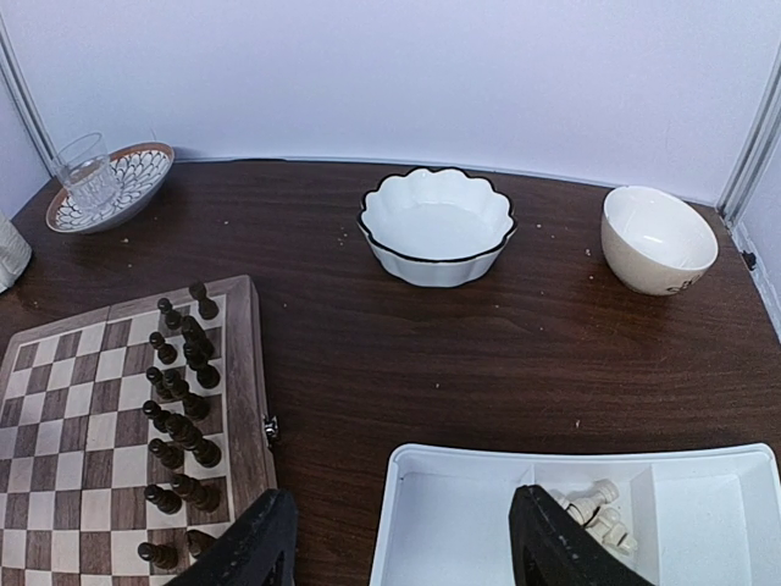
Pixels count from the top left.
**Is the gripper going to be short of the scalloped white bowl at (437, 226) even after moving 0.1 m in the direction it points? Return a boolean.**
True

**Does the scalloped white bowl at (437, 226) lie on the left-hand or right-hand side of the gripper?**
right

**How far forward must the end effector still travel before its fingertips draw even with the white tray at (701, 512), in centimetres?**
6

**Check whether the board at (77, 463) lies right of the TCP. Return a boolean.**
False

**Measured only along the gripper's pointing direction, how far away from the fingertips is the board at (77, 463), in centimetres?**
9

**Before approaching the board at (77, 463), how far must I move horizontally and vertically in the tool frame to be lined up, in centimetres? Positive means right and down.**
[-23, 12]

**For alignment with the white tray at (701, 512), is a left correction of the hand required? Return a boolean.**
False

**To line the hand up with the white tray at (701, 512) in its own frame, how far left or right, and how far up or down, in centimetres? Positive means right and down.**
[21, 14]

